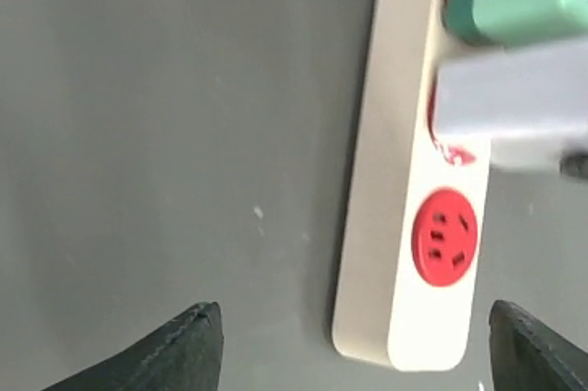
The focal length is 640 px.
Was the camera aimed too far right to have the cream power strip at column 403, row 299 centred?
Answer: no
Would the cream power strip at column 403, row 299 be in the half of this photo touching the neighbouring image if the neighbour went on the left?
Answer: no
